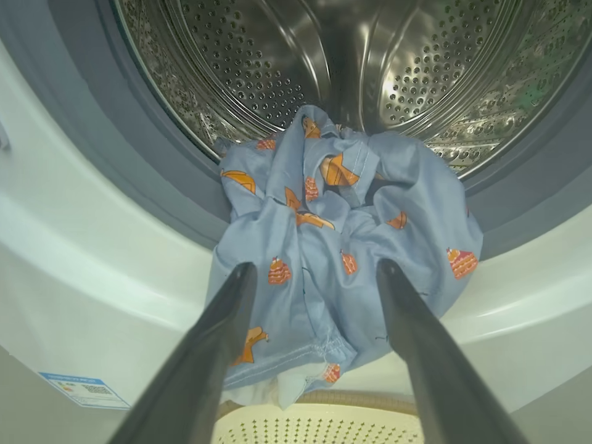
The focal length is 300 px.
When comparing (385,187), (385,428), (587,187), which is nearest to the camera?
(587,187)

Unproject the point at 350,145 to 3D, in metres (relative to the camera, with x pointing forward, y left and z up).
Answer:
(0.208, -0.039, 0.054)

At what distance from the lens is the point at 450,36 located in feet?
1.179

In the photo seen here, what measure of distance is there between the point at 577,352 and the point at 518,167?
204mm

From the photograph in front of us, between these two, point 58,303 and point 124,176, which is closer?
point 124,176

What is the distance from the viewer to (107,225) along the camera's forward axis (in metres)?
0.182

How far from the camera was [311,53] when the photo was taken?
15.88 inches

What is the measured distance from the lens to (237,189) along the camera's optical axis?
7.80 inches

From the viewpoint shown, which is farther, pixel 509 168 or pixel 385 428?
pixel 385 428

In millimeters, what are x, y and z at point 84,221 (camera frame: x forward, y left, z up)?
(179, 120, 0)

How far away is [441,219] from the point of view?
172mm

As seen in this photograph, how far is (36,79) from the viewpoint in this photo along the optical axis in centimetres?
12.5

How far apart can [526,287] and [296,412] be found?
9.56 inches

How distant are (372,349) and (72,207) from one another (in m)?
0.205

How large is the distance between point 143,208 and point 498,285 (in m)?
0.240

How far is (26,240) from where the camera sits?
0.178 m

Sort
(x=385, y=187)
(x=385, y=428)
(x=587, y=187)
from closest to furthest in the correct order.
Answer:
(x=587, y=187), (x=385, y=187), (x=385, y=428)

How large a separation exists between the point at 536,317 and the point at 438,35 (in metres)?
0.350

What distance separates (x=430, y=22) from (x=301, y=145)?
0.988 ft

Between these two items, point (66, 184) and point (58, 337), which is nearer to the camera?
point (66, 184)

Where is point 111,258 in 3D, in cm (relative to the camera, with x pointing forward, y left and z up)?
(19.8, 11.5, -2.3)

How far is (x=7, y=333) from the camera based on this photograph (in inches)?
9.76

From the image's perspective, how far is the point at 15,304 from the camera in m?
0.214
